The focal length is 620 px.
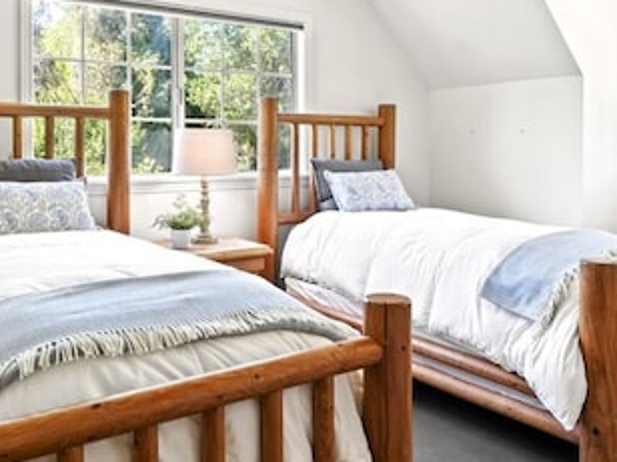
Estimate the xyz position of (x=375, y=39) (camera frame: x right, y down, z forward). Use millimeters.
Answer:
(475, -1383, 4385)

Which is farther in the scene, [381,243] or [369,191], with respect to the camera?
[369,191]

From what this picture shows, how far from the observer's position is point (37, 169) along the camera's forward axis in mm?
2721

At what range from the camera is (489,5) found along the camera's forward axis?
3.81 metres

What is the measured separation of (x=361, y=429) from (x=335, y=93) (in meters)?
3.05

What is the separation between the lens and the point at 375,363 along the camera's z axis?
1448 millimetres

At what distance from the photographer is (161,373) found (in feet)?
4.03

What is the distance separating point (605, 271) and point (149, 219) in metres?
2.34

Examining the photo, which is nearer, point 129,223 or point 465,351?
point 465,351

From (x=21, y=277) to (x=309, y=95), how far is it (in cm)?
277

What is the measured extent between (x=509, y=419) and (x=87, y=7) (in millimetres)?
2886

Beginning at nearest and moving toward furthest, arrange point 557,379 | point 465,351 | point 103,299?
point 103,299 → point 557,379 → point 465,351

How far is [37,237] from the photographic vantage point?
236 cm

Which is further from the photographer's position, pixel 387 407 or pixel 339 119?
pixel 339 119

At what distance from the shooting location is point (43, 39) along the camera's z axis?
3118mm

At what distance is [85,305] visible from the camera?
4.47ft

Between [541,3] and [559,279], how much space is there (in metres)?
2.02

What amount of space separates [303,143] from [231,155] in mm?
886

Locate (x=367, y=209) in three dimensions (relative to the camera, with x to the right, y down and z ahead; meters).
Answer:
(0.34, -0.14, 3.70)

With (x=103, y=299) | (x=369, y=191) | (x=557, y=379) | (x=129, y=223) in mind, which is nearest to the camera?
(x=103, y=299)

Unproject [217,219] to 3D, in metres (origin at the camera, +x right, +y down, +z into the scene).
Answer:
(-0.56, -0.08, 3.78)

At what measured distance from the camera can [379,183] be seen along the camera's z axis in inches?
152

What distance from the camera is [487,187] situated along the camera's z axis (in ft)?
14.5
